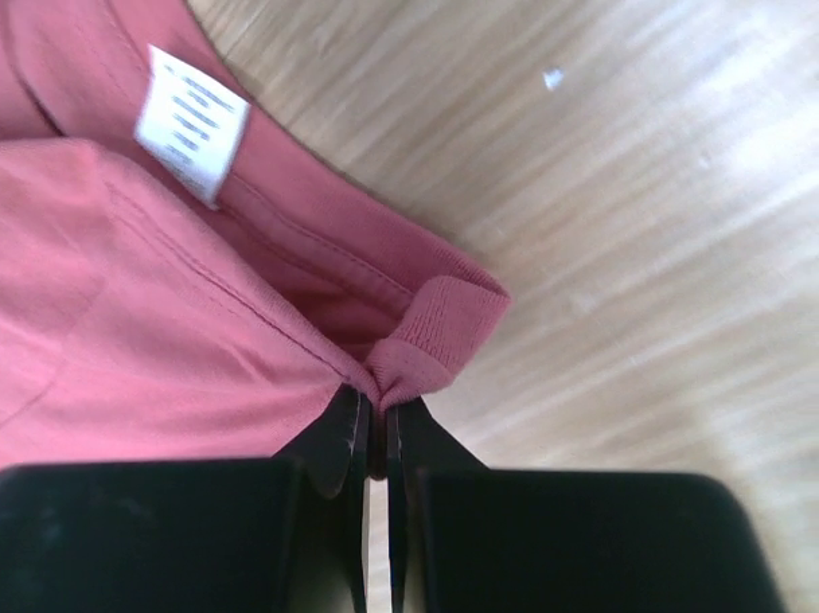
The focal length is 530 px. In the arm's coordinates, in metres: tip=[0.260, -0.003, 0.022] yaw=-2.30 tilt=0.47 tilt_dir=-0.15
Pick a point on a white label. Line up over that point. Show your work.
White label: pixel (190, 127)
Going straight down, the gripper lands at: (391, 364)
Offset right in the image: about -0.054 m
Offset up in the image: about 0.067 m
Image right, in the arm's axes = (cos(yaw), sin(yaw)) = (cos(-2.30), sin(-2.30)) = (-0.666, -0.746)
Image up, in the arm's axes = (-sin(yaw), cos(yaw)) = (0.746, -0.666)
Move = offset right * image right + offset up * image up = -0.054 * (-0.666, -0.746) + 0.067 * (0.746, -0.666) = (0.086, -0.004) m
Target = tip + move = (0.260, -0.003) + (0.086, -0.004) = (0.346, -0.007) m
Distance to move = sqrt(0.086^2 + (-0.004)^2) = 0.086 m
Already lined up (within 0.02 m)? 0.086 >= 0.02, so no
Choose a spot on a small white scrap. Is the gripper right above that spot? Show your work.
Small white scrap: pixel (554, 74)
Going straight down, the gripper lands at: (391, 364)
Offset right in the image: about 0.036 m
Offset up in the image: about 0.081 m
Image right, in the arm's axes = (cos(yaw), sin(yaw)) = (cos(-2.30), sin(-2.30)) = (-0.666, -0.746)
Image up, in the arm's axes = (-sin(yaw), cos(yaw)) = (0.746, -0.666)
Move = offset right * image right + offset up * image up = 0.036 * (-0.666, -0.746) + 0.081 * (0.746, -0.666) = (0.036, -0.081) m
Target = tip + move = (0.260, -0.003) + (0.036, -0.081) = (0.296, -0.084) m
Distance to move = sqrt(0.036^2 + (-0.081)^2) = 0.089 m
Lined up (within 0.02 m)? 0.089 >= 0.02, so no
